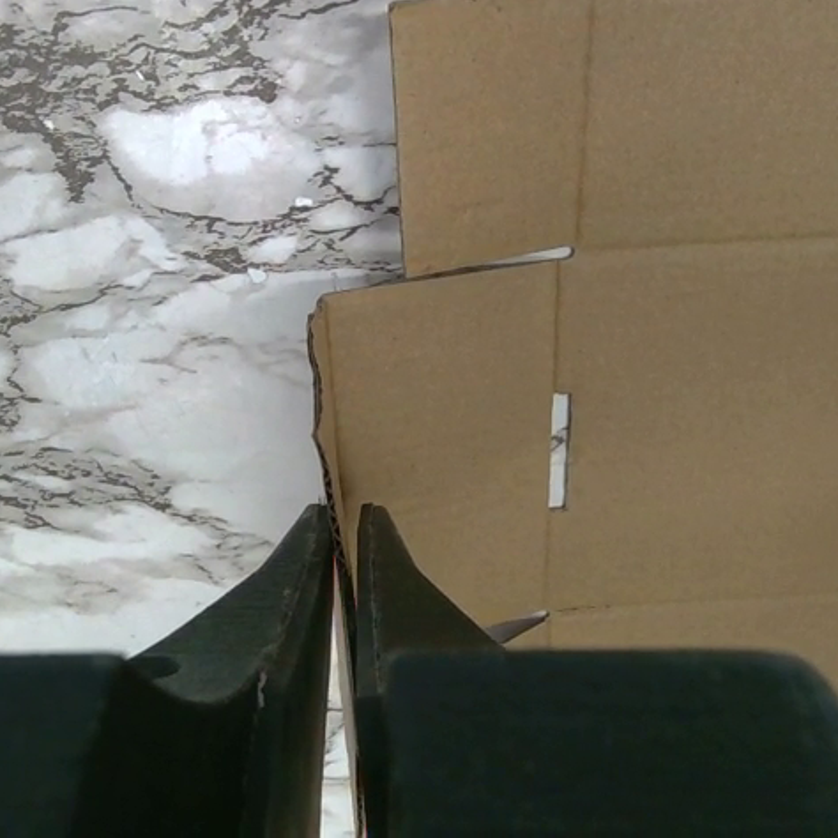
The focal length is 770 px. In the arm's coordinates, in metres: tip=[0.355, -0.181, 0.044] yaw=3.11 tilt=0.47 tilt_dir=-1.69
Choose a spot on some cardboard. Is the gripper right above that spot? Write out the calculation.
Cardboard: pixel (817, 167)
Spot straight below the gripper: (346, 464)
Offset right in the picture ≈ 0.093 m
Offset up in the picture ≈ 0.064 m
Picture right, in the arm's axes = (cos(yaw), sin(yaw)) = (cos(3.11), sin(3.11)) = (-1.000, 0.032)
Picture up, in the arm's axes = (-sin(yaw), cos(yaw)) = (-0.032, -1.000)
Move = offset right × picture right + offset up × picture up = 0.093 × (-1.000, 0.032) + 0.064 × (-0.032, -1.000) = (-0.095, -0.061) m
Target = tip + move = (0.355, -0.181) + (-0.095, -0.061) = (0.260, -0.242) m
Distance to move = √((-0.095)² + (-0.061)²) = 0.113 m
Lined up (within 0.02 m)? 0.113 ≥ 0.02, so no
